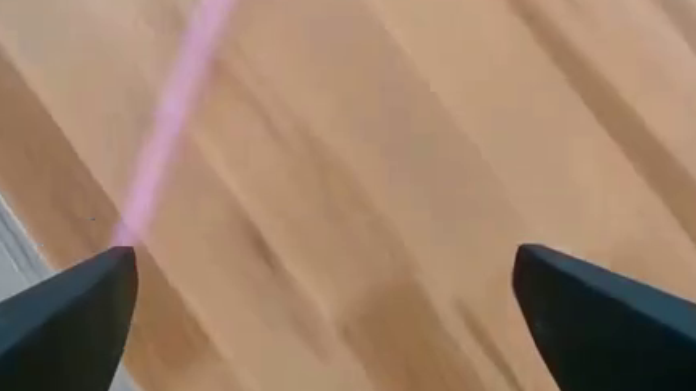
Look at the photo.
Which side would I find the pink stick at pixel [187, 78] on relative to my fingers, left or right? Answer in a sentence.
In this image, the pink stick at pixel [187, 78] sits on the gripper's left.
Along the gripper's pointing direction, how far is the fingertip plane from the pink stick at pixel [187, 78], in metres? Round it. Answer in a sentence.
Counting only the direction the gripper points, the pink stick at pixel [187, 78] is ahead of the jaw tips by 0.12 metres.
